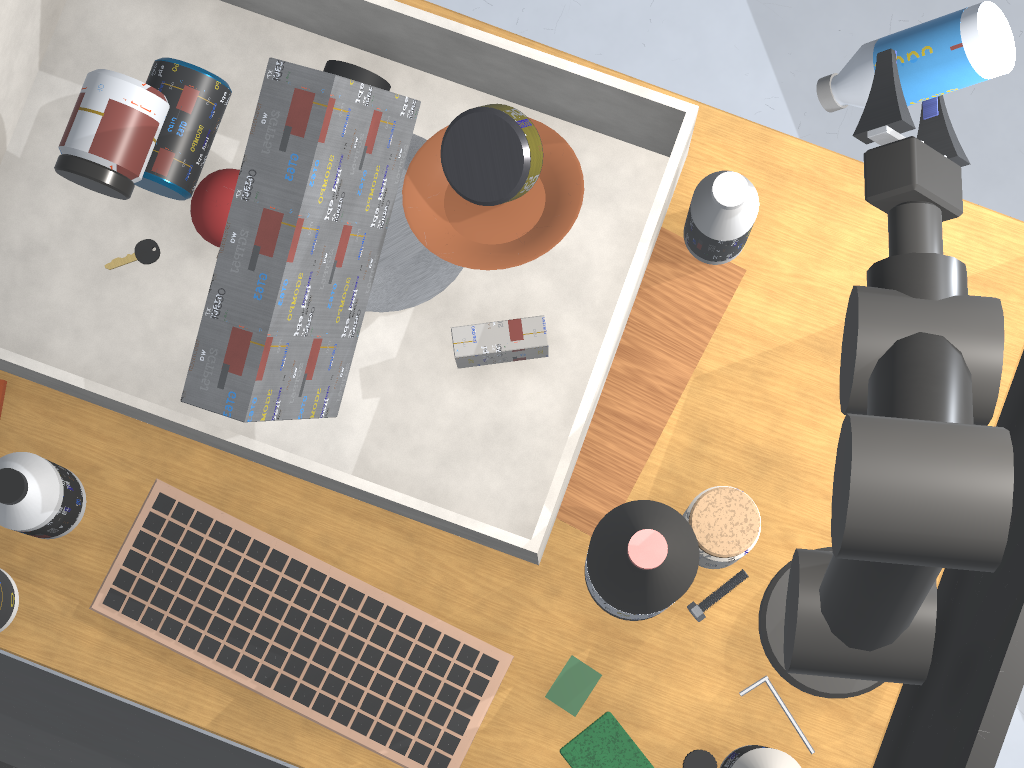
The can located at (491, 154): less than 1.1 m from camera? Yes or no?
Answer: No
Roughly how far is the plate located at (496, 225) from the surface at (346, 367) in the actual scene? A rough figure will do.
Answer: 0.2 m or so.
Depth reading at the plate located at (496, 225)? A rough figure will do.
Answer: About 1.9 m.
